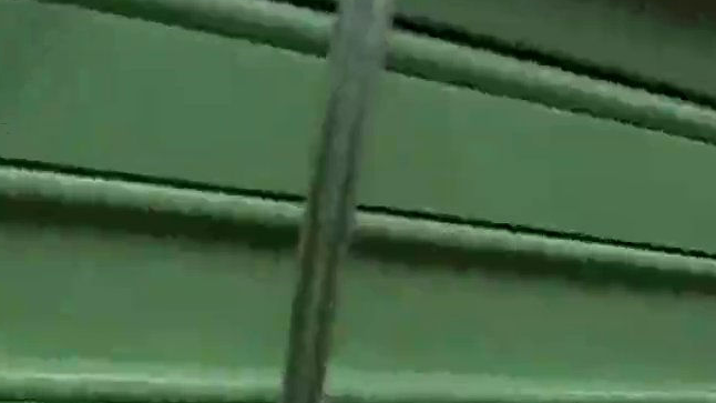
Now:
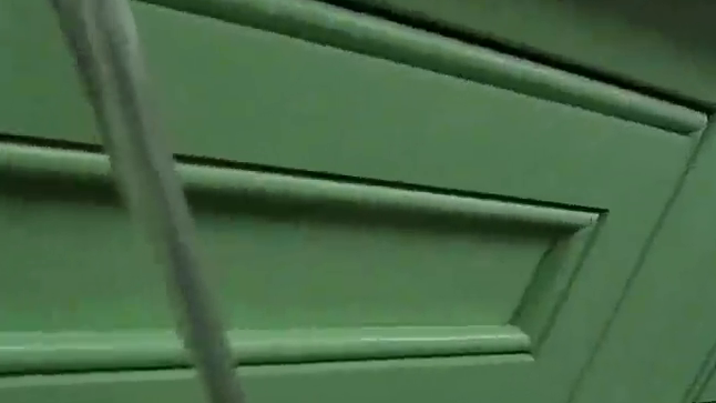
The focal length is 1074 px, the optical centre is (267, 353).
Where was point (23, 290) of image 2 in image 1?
[264, 330]
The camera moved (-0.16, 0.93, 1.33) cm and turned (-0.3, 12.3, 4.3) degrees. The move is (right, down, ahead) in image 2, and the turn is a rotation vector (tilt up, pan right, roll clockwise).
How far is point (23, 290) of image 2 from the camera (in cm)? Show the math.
Match in image 1: (264, 330)
Lens distortion: small
Without the rotation = (264, 330) rotated by (0.3, -12.3, -4.3) degrees = (28, 333)
Disparity in y = 333 − 290 = 43 px
Pixels from centre = 333 − 353 = -20 px
Depth = (focal length × move down − pixels from centre × move ahead) ÷ disparity = (1074 × 0.93 − (-20) × 1.33) ÷ 43 = (998.82 − (-26.6)) ÷ 43 = 1025.42 ÷ 43 = 23.8 cm
